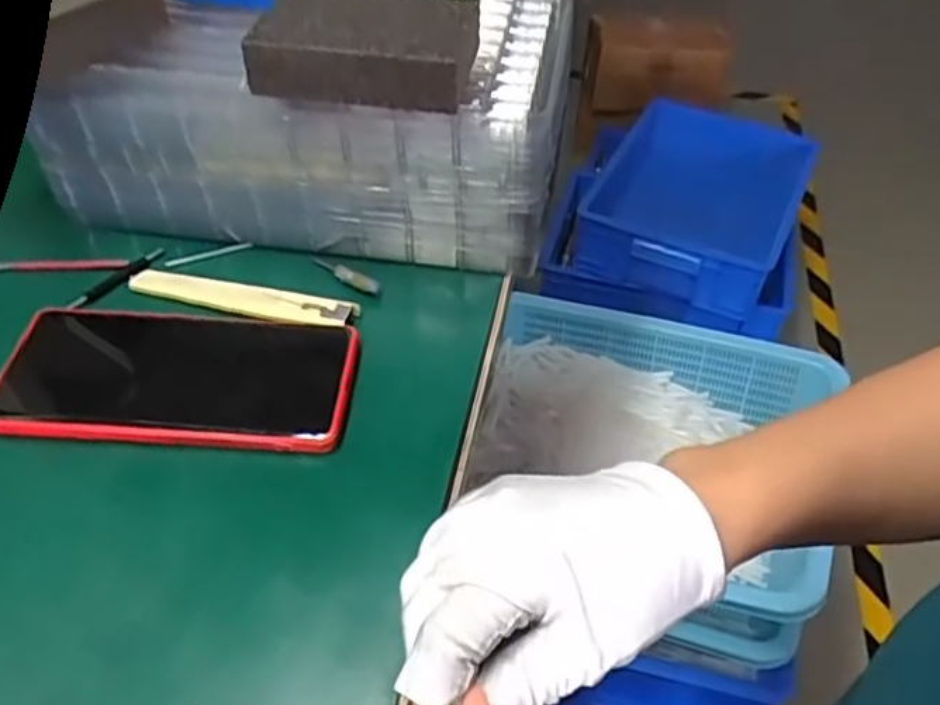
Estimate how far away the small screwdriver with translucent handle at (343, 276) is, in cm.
44.6
